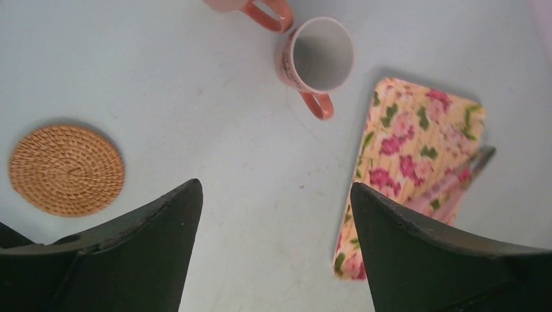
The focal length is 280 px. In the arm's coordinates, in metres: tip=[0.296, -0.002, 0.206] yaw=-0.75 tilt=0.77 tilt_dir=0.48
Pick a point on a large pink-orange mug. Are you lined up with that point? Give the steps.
Large pink-orange mug: pixel (282, 28)
Where the gripper would land, going straight down: (222, 144)
Gap right in the picture ≈ 0.049 m
Gap up in the picture ≈ 0.116 m
Picture right, in the arm's axes = (cos(yaw), sin(yaw)) = (cos(-0.75), sin(-0.75)) = (0.732, -0.682)
Picture up, in the arm's axes = (-sin(yaw), cos(yaw)) = (0.682, 0.732)
Move = gap right × picture right + gap up × picture up = 0.049 × (0.732, -0.682) + 0.116 × (0.682, 0.732) = (0.115, 0.051) m
New position = tip + move = (0.296, -0.002) + (0.115, 0.051) = (0.411, 0.049) m
Length of the move = √(0.115² + 0.051²) = 0.126 m
Lined up (within 0.02 m)? 0.126 ≥ 0.02, so no
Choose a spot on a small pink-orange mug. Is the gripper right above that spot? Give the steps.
Small pink-orange mug: pixel (315, 54)
Where the gripper would land, going straight down: (222, 144)
Gap right in the picture ≈ 0.096 m
Gap up in the picture ≈ 0.101 m
Picture right, in the arm's axes = (cos(yaw), sin(yaw)) = (cos(-0.75), sin(-0.75)) = (0.732, -0.682)
Picture up, in the arm's axes = (-sin(yaw), cos(yaw)) = (0.682, 0.732)
Move = gap right × picture right + gap up × picture up = 0.096 × (0.732, -0.682) + 0.101 × (0.682, 0.732) = (0.139, 0.008) m
New position = tip + move = (0.296, -0.002) + (0.139, 0.008) = (0.435, 0.006) m
Length of the move = √(0.139² + 0.008²) = 0.139 m
Lined up (within 0.02 m)? 0.139 ≥ 0.02, so no
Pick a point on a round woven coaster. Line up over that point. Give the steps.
Round woven coaster: pixel (66, 162)
Where the gripper would land, going straight down: (222, 144)
Gap right in the picture ≈ -0.160 m
Gap up in the picture ≈ -0.011 m
Picture right, in the arm's axes = (cos(yaw), sin(yaw)) = (cos(-0.75), sin(-0.75)) = (0.732, -0.682)
Picture up, in the arm's axes = (-sin(yaw), cos(yaw)) = (0.682, 0.732)
Move = gap right × picture right + gap up × picture up = -0.160 × (0.732, -0.682) + (-0.011) × (0.682, 0.732) = (-0.125, 0.101) m
New position = tip + move = (0.296, -0.002) + (-0.125, 0.101) = (0.171, 0.099) m
Length of the move = √((-0.125)² + 0.101²) = 0.161 m
Lined up before moving (within 0.02 m)? 0.161 ≥ 0.02, so no
